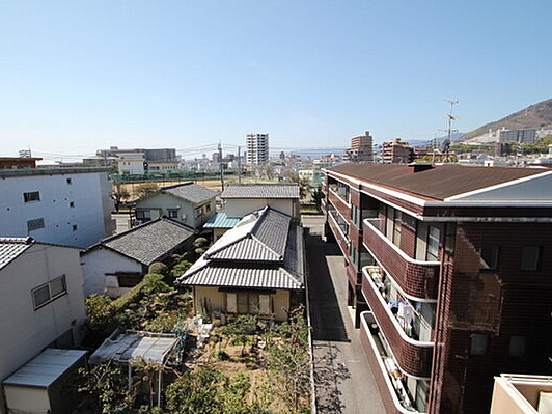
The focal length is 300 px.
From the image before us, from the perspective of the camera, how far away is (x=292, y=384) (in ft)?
32.3

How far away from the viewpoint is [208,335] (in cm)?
1299

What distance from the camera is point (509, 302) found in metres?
7.23

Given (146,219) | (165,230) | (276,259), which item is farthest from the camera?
(146,219)

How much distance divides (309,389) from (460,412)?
435 centimetres

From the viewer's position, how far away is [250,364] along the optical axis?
11599 mm

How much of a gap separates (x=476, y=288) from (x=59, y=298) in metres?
13.8

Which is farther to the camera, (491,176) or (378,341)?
(378,341)

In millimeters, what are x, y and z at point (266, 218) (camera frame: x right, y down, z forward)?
(-769, 855, 22033)

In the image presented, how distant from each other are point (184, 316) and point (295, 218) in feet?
46.7

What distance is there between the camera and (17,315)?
30.5 ft

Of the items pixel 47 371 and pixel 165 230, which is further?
pixel 165 230

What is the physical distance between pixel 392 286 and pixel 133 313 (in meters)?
11.5

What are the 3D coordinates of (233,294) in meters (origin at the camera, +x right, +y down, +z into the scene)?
(-2.01, 4.13, 14.02)

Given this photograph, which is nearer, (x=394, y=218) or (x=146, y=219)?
(x=394, y=218)

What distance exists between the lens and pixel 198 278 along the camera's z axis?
1399 centimetres

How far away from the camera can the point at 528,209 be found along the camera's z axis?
673 cm

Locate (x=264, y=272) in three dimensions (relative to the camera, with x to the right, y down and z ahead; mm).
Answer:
(-596, 3132, 14228)

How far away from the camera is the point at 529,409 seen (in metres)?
5.64

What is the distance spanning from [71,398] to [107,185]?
83.0ft

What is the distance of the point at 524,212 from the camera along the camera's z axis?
22.2ft

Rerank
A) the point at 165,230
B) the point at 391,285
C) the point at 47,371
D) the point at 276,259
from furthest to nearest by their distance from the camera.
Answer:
the point at 165,230, the point at 276,259, the point at 391,285, the point at 47,371

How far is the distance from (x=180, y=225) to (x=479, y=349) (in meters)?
21.8
